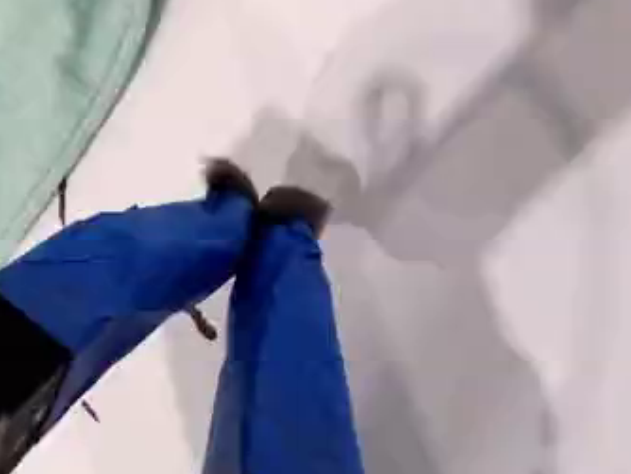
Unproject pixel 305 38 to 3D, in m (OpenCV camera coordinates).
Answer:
(-0.002, -0.034, 0.164)

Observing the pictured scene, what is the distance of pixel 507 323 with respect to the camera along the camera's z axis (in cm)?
15.4

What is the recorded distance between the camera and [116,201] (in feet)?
0.629

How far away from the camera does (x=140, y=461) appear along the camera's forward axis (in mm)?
200

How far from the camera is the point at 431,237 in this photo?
15.8 centimetres

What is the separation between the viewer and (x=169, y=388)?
194mm

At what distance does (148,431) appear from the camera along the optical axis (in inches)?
7.80

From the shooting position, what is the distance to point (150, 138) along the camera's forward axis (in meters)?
0.184

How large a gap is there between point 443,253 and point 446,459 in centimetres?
3.7

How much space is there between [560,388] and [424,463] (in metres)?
0.029

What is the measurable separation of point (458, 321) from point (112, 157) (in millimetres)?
80

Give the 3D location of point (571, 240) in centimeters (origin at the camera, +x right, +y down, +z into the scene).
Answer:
(3.9, 0.1, 14.7)

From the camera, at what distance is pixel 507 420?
0.513 feet

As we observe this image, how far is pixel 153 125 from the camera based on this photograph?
0.183 meters

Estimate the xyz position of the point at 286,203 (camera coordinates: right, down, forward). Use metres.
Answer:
(-0.005, -0.006, 0.169)

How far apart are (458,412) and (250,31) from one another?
0.077m
